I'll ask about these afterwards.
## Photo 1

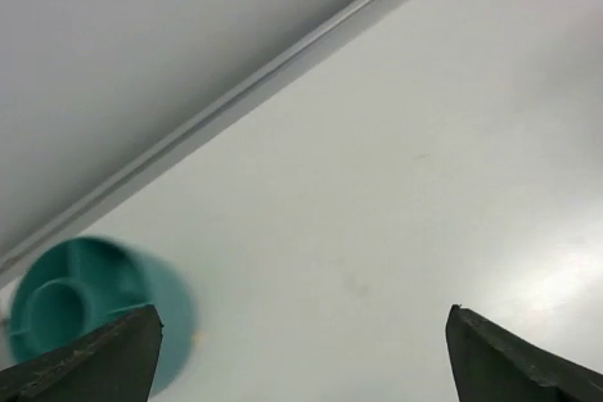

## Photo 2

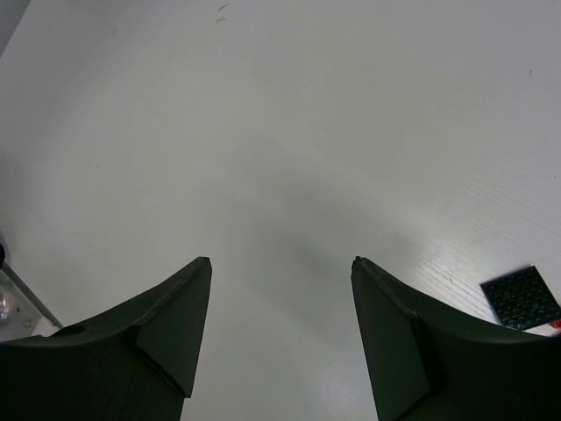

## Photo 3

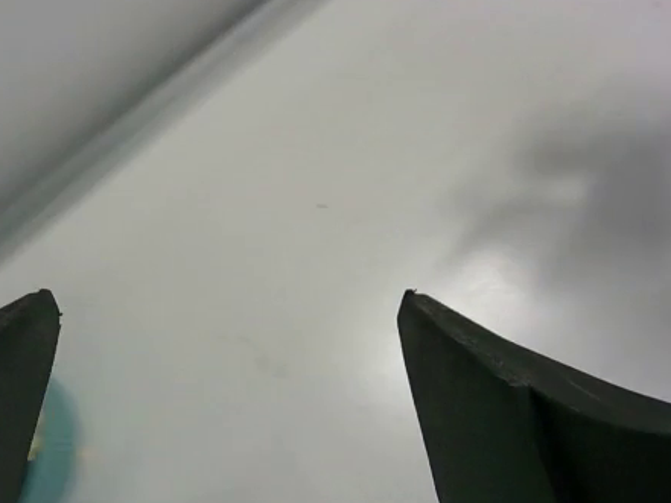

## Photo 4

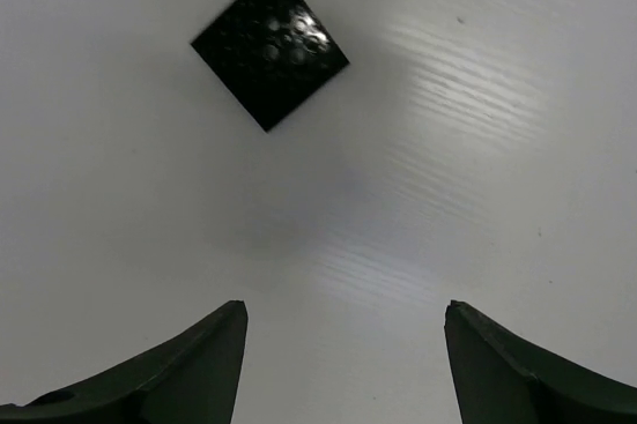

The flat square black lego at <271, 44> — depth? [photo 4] About 7.5 inches from the camera.
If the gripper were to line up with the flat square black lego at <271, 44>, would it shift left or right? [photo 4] Left, as far as I can tell.
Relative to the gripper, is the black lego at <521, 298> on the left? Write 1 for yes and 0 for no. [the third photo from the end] 0
